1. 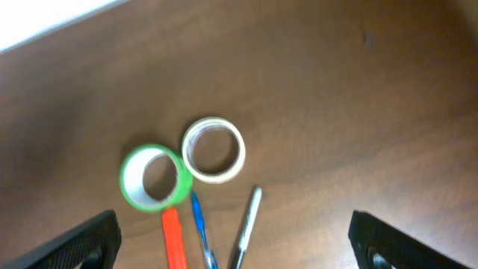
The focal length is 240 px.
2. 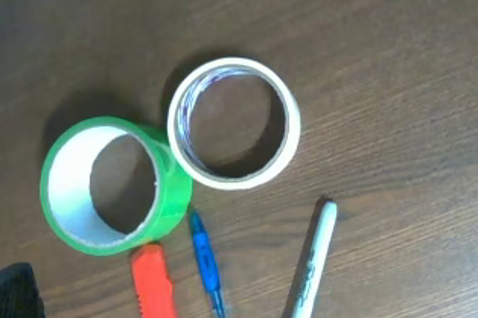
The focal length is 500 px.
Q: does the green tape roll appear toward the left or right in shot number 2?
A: left
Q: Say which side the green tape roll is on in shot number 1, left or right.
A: left
